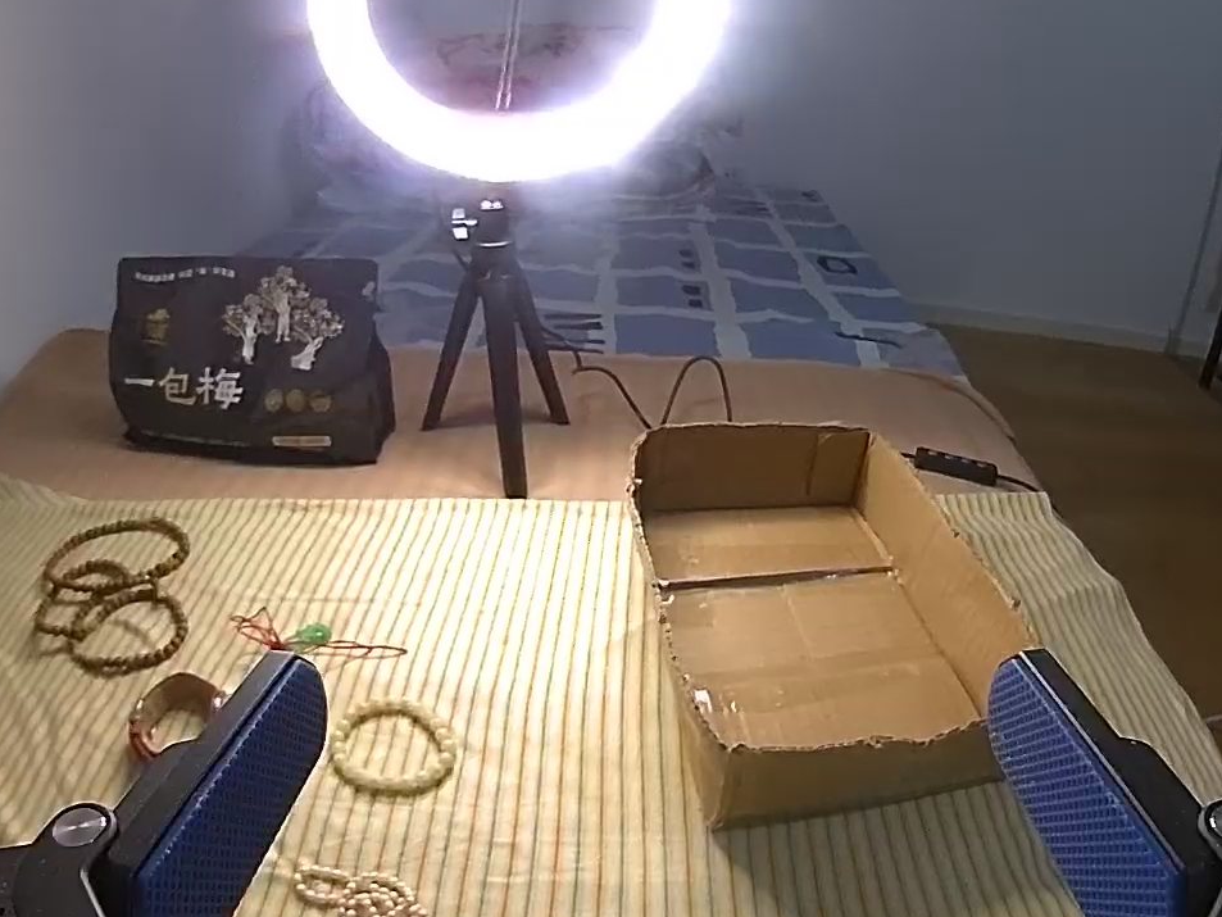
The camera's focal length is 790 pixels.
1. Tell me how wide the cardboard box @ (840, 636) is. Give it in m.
0.182 m
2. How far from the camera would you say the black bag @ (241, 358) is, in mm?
538 mm
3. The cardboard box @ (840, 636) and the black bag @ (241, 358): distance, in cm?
46.5 cm
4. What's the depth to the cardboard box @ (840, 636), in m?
0.432 m
